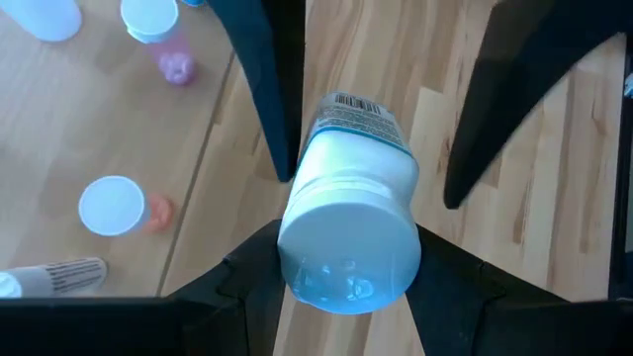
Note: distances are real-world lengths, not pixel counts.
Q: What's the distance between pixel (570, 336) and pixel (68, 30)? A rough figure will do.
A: 275 mm
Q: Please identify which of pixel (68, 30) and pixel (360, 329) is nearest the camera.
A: Pixel (68, 30)
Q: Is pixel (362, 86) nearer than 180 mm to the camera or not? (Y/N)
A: N
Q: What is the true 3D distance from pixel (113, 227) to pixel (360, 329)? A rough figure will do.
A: 294 mm
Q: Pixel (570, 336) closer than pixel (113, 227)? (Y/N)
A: Y
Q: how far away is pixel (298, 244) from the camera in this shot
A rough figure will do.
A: 86 mm
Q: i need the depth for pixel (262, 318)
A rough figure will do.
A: 73 mm
